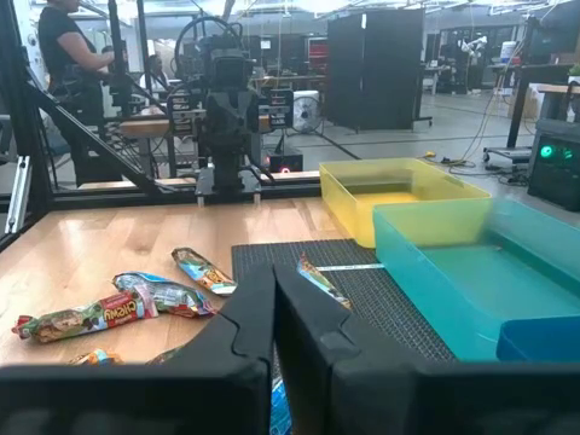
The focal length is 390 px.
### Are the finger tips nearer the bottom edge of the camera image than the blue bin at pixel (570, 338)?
no

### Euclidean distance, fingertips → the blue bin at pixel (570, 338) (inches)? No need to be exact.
11 in

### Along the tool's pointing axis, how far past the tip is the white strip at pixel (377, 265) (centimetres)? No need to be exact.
35 cm

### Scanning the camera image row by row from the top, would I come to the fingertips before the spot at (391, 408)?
yes

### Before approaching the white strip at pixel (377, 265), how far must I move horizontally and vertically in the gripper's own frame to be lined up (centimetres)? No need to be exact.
16 cm to the right, then 18 cm down

